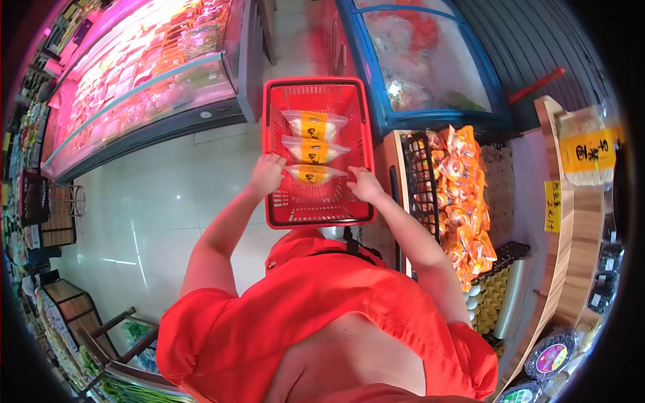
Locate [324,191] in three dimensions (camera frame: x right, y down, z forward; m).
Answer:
(0.033, -0.017, 0.808)

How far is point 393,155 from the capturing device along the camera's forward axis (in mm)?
510

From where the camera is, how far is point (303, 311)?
7.29 inches

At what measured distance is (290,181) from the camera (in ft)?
2.657

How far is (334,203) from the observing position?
80.5 cm

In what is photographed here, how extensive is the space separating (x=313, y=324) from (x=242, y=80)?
72.2cm

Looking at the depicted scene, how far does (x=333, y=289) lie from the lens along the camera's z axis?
0.213m

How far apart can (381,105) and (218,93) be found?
564 mm

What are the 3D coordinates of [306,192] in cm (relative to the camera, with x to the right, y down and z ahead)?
(-3.6, -1.4, 80.6)

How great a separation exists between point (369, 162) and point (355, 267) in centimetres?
40.0

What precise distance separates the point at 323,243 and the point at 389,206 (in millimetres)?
156

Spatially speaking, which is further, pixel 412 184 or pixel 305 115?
pixel 305 115

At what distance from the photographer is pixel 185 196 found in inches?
45.87

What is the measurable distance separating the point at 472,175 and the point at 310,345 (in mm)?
439

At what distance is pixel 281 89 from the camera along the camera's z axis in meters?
0.607

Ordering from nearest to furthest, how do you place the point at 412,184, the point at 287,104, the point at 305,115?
the point at 412,184 → the point at 305,115 → the point at 287,104

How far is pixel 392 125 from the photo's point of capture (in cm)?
58.6

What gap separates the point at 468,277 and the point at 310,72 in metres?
1.401

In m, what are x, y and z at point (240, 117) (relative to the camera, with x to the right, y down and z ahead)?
(-0.289, -0.298, 0.716)

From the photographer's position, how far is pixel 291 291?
0.673 ft

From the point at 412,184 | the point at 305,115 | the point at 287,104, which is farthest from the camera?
the point at 287,104

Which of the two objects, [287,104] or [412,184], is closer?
[412,184]
